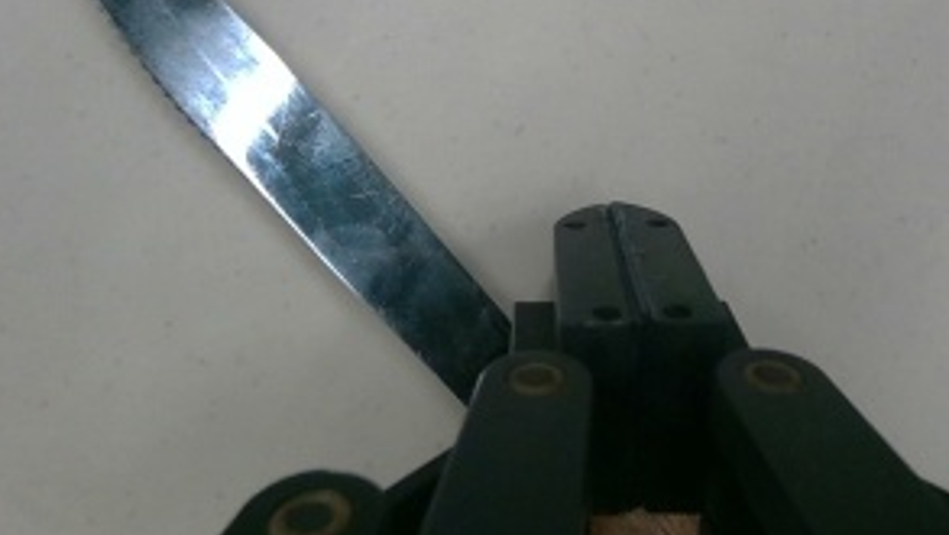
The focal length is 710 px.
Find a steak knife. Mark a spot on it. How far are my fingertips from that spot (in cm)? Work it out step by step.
Where the fingertips would meet: at (614, 261), depth ≈ 11.4 cm
Steak knife: at (257, 134), depth ≈ 10.7 cm
Forward = object depth - fingertip depth = 10.7 - 11.4 = -0.7 cm
Right of the fingertips ≈ -5.5 cm
Down from the fingertips ≈ -2.0 cm
Distance = √(forward² + right² + down²) = √((-0.7)² + (-5.5)² + (-2.0)²) = 5.9 cm
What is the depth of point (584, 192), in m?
0.117
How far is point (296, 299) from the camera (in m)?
0.105
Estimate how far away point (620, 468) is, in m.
0.078
